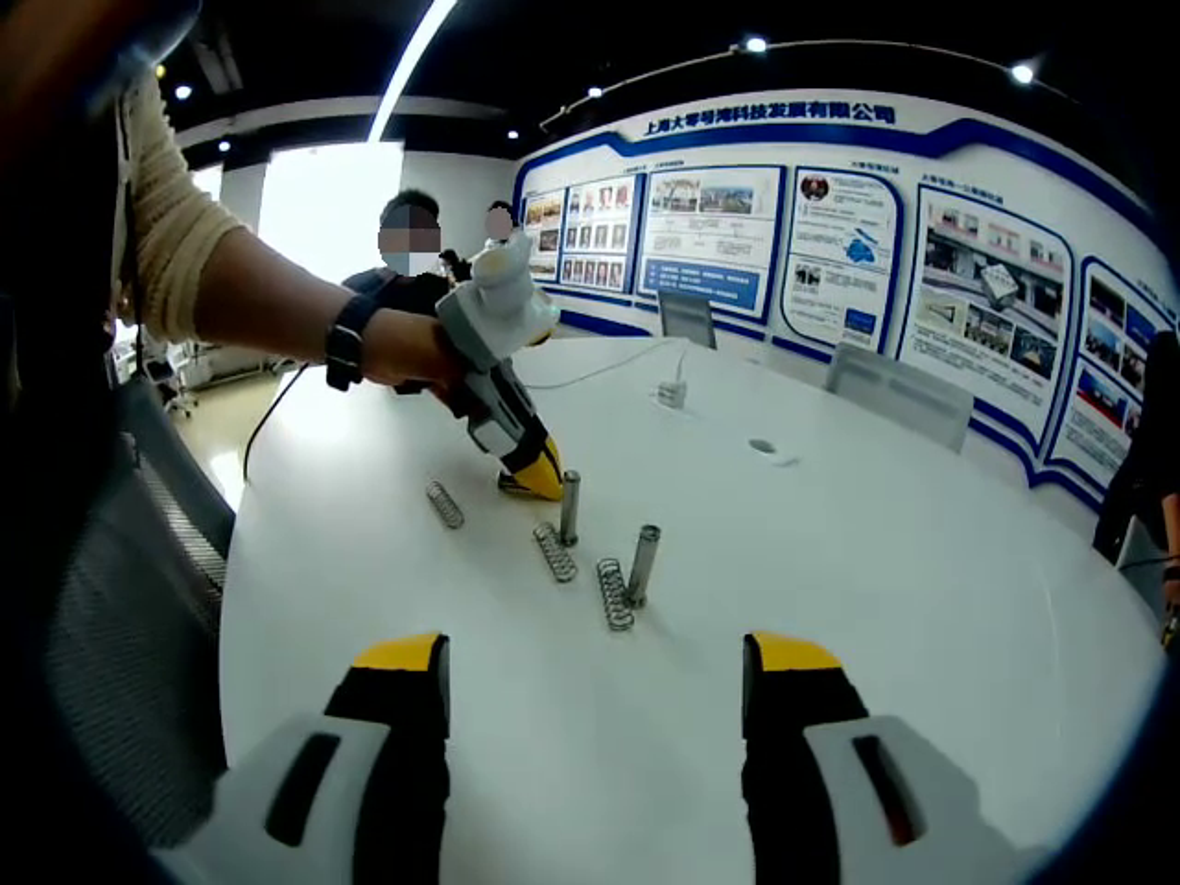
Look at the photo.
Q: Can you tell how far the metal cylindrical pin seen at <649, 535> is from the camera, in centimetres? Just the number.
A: 21.0
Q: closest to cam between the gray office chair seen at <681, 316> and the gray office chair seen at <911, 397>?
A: gray office chair seen at <911, 397>
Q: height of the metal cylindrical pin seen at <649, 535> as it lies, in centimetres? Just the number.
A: 5.7
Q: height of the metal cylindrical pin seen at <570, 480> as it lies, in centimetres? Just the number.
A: 5.4
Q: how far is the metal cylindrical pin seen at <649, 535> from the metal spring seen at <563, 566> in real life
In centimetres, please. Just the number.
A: 7.4
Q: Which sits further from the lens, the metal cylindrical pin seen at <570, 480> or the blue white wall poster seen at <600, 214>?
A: blue white wall poster
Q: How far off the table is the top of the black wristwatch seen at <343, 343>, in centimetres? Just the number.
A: 16.3
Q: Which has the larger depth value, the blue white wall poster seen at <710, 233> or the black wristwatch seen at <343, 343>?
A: blue white wall poster
